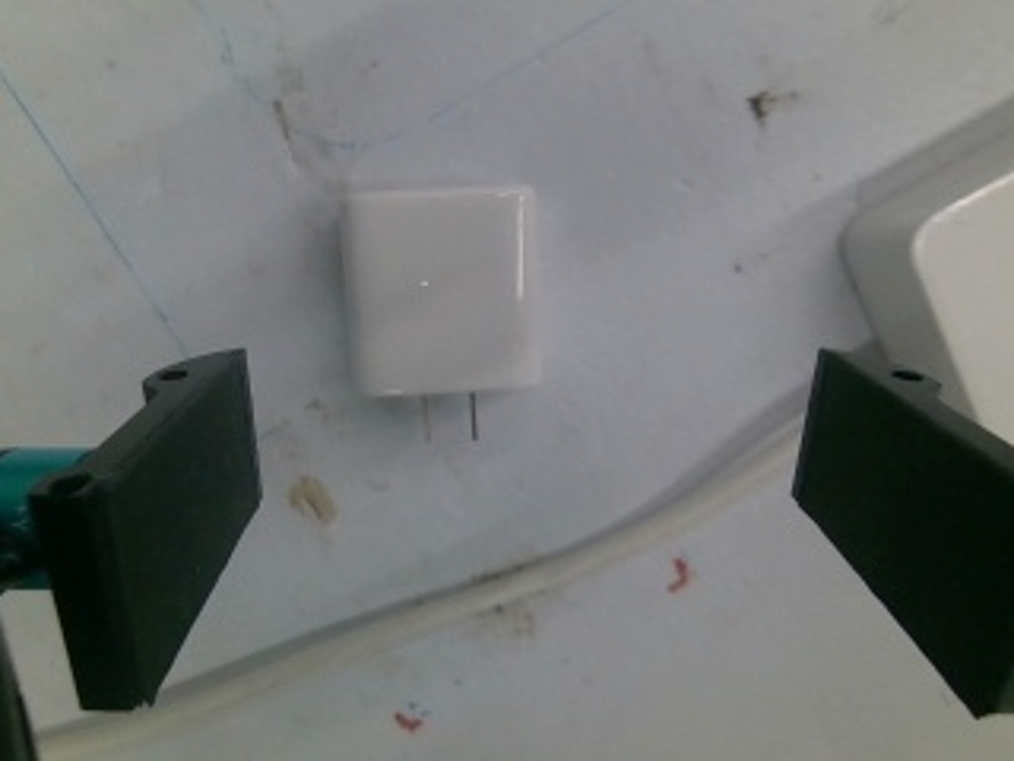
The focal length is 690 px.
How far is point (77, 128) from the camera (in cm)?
17.8
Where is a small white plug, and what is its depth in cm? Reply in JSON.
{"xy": [438, 290], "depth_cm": 17.3}
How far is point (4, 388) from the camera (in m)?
0.190
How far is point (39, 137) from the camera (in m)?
0.178
